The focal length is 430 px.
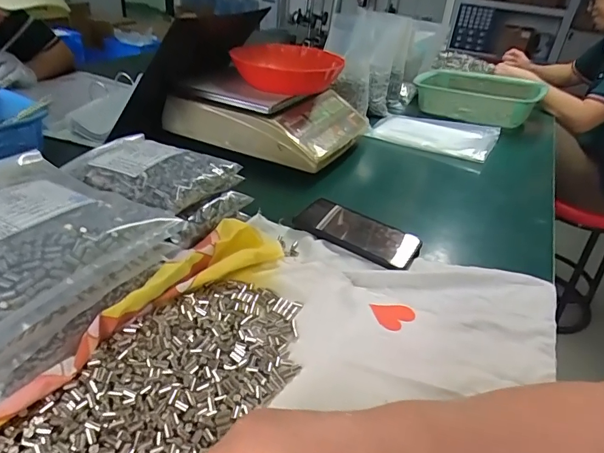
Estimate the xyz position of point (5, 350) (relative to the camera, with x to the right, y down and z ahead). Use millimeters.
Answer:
(-218, 91, 314)

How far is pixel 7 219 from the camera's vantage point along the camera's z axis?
34.9cm

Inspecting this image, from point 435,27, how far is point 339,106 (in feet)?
1.701

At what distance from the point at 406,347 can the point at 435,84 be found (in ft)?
2.670

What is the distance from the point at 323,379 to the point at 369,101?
0.774 metres

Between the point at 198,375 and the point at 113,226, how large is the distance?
0.496 feet

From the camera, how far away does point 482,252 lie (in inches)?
22.26

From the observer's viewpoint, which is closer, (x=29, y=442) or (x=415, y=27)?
(x=29, y=442)

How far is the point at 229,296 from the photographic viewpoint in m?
0.454

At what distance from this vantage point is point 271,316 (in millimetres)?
438

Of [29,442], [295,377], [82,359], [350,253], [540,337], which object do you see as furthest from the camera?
[350,253]

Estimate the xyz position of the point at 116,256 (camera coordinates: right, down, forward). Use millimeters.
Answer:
(-160, 26, 368)

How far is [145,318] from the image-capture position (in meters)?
0.406

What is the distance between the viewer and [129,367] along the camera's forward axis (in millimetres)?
351

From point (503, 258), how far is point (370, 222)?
0.178 m

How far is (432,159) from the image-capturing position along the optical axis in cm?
86.0

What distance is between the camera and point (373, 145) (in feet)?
2.930

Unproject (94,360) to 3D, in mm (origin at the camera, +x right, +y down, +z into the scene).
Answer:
(-174, 112, 359)

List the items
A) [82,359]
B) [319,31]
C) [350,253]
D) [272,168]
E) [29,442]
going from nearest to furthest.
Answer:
[29,442] → [82,359] → [350,253] → [272,168] → [319,31]

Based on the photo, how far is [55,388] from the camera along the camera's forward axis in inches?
12.58

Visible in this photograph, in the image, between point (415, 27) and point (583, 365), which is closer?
point (415, 27)

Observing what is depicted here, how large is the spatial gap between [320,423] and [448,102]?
962 mm

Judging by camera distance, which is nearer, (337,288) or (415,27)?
(337,288)
